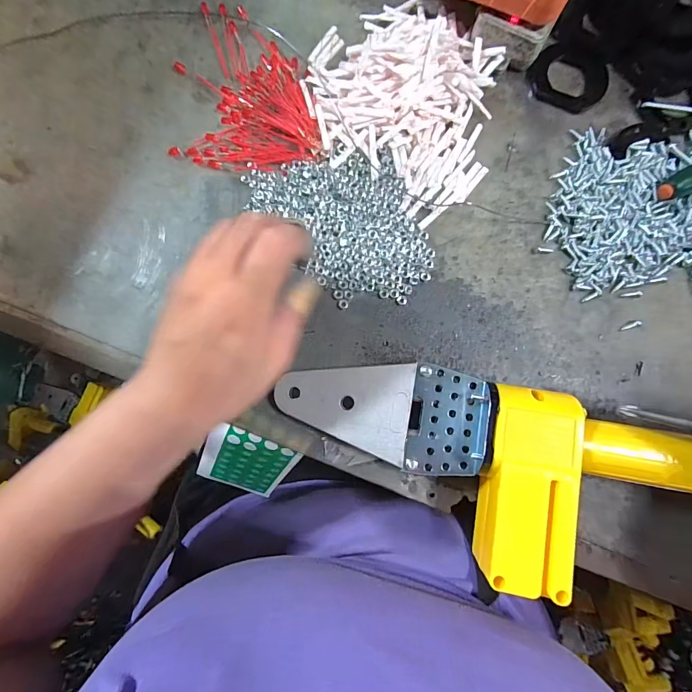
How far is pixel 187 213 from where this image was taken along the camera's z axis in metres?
0.281

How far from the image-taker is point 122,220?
0.276 m

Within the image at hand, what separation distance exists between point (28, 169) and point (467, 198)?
13.06 inches

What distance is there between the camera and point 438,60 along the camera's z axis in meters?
0.274

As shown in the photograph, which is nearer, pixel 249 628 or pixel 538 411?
pixel 249 628

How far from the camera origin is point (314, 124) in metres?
0.279

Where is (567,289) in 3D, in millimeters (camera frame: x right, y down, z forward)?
(165, -42, 277)

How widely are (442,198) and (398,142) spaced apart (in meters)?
0.052

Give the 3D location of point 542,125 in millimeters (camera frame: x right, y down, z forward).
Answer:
(154, -173, 294)

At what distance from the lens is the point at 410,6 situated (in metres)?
0.297

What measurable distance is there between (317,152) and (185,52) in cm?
13.4

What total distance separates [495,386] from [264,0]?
0.351 meters

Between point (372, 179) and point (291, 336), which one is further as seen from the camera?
point (372, 179)

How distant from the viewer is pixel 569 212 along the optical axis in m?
0.281

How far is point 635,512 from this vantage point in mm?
255

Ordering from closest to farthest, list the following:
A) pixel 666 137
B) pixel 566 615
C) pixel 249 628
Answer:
pixel 249 628 → pixel 666 137 → pixel 566 615

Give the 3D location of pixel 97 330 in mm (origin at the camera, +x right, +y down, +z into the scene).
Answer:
(-179, -11, 271)

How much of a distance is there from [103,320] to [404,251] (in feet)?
0.735

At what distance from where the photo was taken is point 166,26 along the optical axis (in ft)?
0.976

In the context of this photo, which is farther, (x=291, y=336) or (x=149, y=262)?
(x=149, y=262)

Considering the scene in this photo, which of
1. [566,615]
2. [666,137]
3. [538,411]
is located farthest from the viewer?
[566,615]

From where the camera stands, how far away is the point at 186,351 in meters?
0.201

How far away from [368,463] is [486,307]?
0.141m
